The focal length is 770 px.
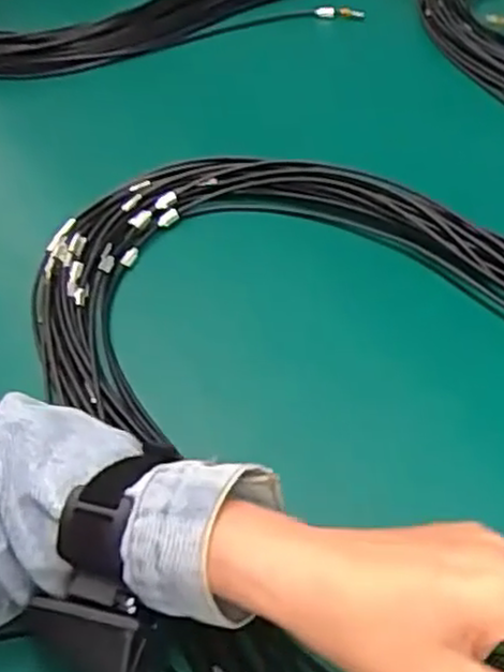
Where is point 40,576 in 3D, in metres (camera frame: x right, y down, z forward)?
(-0.098, 0.111, 0.355)

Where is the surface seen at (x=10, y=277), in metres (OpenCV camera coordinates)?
(-0.279, -0.068, 0.883)

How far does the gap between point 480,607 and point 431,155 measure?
0.597 meters

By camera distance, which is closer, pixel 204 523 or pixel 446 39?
pixel 204 523

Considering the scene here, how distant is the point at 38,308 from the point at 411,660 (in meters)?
0.353

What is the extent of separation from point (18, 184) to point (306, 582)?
2.140ft

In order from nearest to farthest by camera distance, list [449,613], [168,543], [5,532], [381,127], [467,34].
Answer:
[449,613] < [168,543] < [5,532] < [467,34] < [381,127]

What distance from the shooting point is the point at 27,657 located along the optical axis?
0.388 meters

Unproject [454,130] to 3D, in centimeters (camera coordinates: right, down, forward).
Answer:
(19.6, -20.0, 74.5)

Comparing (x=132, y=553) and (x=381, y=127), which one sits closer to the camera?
(x=132, y=553)

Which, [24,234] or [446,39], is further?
[24,234]

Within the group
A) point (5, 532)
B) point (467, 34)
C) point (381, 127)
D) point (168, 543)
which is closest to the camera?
point (168, 543)

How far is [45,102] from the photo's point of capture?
0.778 meters

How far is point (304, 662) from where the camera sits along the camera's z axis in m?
0.374

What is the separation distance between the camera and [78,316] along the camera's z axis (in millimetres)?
523

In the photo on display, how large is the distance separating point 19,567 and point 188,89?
0.573 meters

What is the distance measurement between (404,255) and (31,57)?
450mm

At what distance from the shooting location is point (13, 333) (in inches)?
35.95

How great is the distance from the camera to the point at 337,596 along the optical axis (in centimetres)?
28.4

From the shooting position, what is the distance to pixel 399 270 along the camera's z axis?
0.554 metres

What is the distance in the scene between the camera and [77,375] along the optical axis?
1.594 ft

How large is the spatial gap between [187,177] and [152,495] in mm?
341

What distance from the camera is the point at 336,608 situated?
0.282 metres
